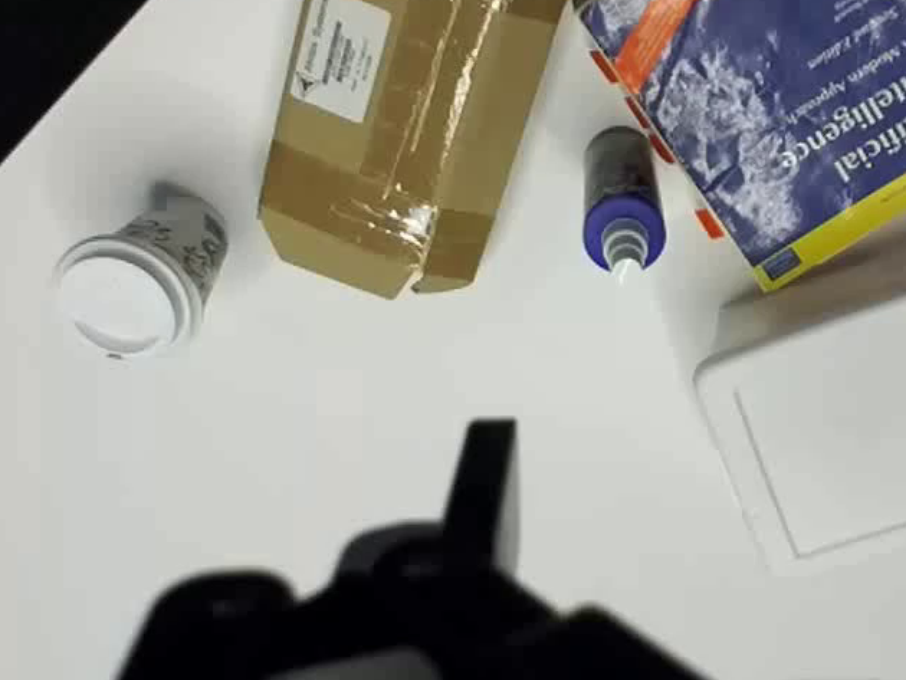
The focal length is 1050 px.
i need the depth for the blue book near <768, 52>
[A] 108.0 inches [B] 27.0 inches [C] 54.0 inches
[B] 27.0 inches

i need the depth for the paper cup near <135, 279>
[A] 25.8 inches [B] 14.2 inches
[A] 25.8 inches

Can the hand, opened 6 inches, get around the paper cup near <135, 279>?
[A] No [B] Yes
[B] Yes

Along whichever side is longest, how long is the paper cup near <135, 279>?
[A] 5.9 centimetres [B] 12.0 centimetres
[B] 12.0 centimetres

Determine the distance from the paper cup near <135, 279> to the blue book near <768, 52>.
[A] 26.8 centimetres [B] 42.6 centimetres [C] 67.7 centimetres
[B] 42.6 centimetres

